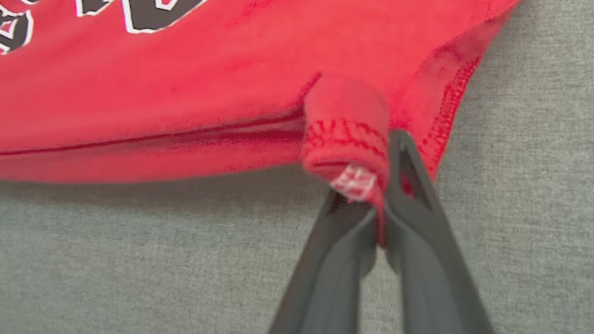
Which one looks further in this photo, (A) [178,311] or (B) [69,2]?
(B) [69,2]

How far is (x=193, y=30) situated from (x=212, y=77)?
0.03m

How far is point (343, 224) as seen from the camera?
3.13 inches

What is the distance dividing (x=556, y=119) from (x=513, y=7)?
0.04 meters

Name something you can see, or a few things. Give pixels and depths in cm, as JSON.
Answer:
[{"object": "jersey", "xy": [149, 12], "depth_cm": 21.4}]

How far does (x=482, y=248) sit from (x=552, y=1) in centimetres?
9.4

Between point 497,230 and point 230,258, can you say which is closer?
point 497,230

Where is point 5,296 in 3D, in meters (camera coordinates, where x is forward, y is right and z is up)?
(0.230, -0.132, -0.058)

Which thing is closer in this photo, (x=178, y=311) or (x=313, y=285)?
(x=313, y=285)

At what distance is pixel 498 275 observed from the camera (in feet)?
0.45

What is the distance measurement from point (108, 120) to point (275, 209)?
0.247ft

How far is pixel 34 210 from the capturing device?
0.762 feet

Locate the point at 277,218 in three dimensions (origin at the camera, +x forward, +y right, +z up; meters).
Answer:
(0.174, -0.007, -0.019)

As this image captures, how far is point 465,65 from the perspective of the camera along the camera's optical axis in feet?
0.49

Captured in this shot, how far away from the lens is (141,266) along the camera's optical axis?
0.20 metres

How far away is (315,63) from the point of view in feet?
0.54

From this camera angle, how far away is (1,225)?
240 mm

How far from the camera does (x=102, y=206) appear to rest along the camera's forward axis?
0.702 ft
